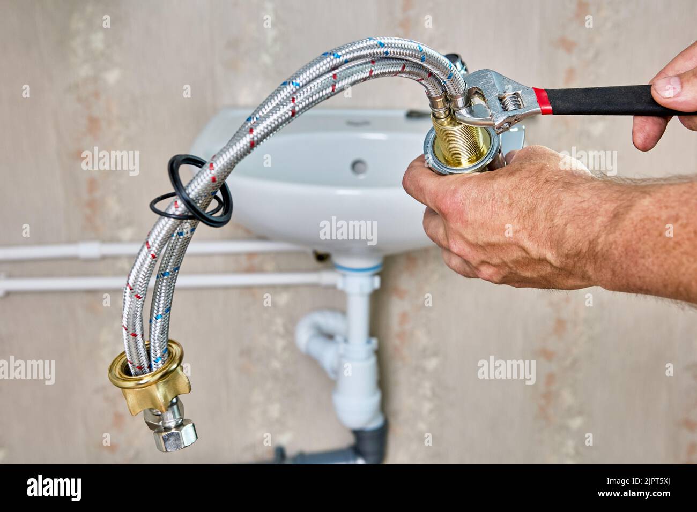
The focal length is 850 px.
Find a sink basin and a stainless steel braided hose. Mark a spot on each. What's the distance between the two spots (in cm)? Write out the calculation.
Sink basin: at (329, 181), depth ≈ 125.4 cm
Stainless steel braided hose: at (243, 143), depth ≈ 56.0 cm
Gap across the image ≈ 5.5 cm
Depth gap = 125.4 − 56.0 = 69.4 cm
Straight-line distance = √(gap across the image² + depth gap²) = √(5.5² + 69.4²) = 69.6 cm
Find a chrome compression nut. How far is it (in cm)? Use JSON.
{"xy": [171, 427], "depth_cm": 60.2}
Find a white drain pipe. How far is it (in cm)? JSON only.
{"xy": [348, 350], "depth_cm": 135.3}
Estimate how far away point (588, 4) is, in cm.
131.4
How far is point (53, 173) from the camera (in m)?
1.36
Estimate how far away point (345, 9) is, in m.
1.30
